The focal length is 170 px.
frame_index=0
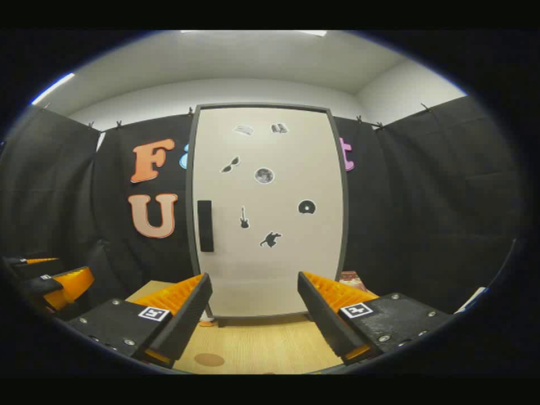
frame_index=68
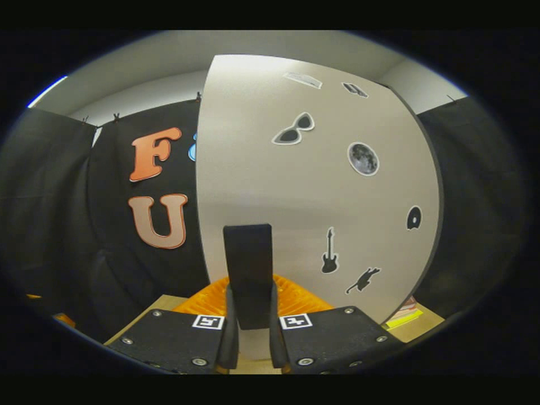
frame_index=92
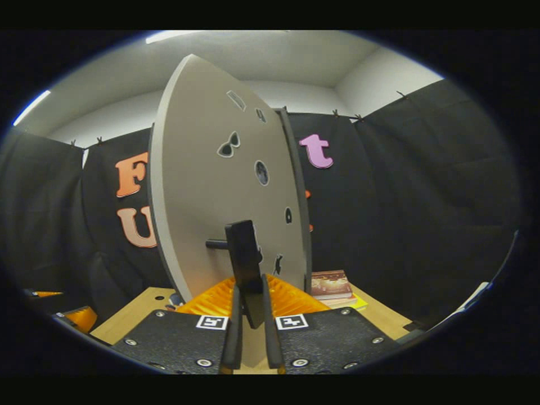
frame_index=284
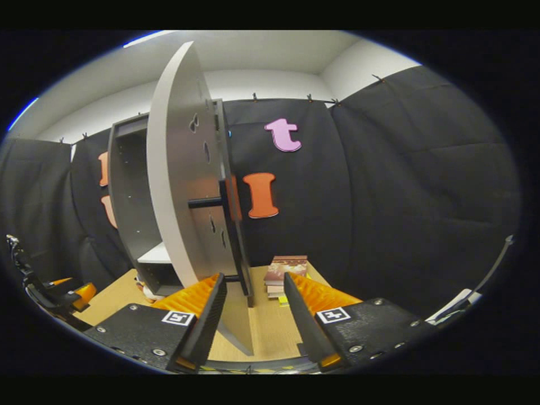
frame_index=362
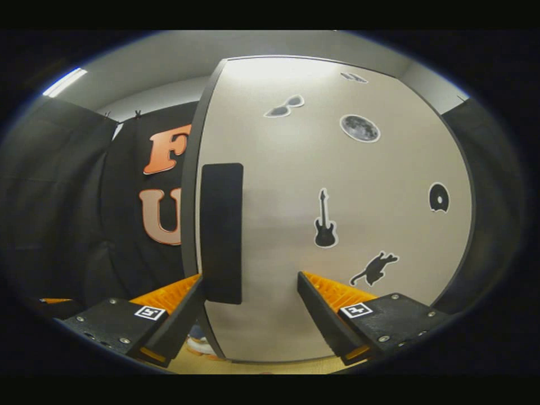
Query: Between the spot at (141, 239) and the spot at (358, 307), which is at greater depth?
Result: the spot at (141, 239)
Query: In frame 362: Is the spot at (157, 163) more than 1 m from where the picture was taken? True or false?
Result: false
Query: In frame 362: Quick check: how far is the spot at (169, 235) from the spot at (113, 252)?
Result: 0.407 m
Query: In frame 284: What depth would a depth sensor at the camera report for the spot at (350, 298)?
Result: 0.088 m
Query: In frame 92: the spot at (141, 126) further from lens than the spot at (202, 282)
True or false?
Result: true
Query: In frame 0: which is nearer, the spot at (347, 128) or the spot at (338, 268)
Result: the spot at (338, 268)
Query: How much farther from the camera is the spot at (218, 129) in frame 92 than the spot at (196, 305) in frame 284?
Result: 0.074 m
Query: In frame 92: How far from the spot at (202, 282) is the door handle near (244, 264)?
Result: 0.037 m
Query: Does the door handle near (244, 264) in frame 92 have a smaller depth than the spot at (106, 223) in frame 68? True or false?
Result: true
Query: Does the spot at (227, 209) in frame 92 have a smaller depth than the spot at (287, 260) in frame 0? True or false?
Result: true
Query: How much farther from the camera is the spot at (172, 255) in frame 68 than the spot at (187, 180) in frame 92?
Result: 0.567 m
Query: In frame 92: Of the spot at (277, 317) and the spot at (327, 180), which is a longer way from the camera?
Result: the spot at (327, 180)
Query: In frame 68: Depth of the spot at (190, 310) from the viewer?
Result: 0.074 m
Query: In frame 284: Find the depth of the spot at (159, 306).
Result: 0.068 m
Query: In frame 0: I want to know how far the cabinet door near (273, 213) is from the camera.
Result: 0.406 m
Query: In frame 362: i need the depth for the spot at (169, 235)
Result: 0.717 m
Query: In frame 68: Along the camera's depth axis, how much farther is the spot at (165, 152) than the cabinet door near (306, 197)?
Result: 0.490 m
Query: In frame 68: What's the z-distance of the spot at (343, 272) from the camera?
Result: 0.170 m
